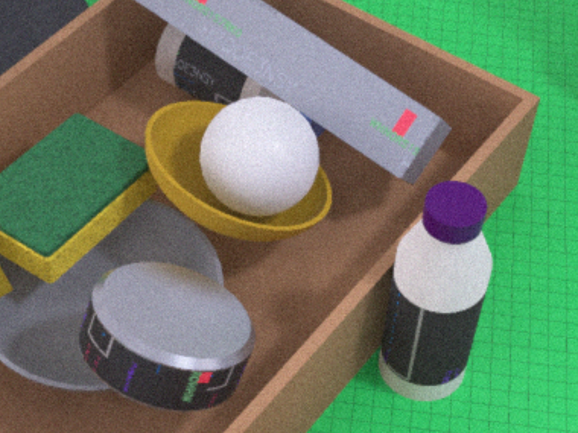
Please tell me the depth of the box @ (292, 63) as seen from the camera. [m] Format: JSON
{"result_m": 0.75}

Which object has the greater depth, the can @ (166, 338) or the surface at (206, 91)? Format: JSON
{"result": "surface at (206, 91)"}

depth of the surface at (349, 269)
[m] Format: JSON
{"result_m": 0.77}

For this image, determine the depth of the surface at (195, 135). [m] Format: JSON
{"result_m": 0.77}

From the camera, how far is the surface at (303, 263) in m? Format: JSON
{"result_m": 0.77}

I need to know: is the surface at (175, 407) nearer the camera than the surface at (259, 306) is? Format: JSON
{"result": true}

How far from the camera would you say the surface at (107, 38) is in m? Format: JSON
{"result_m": 0.83}

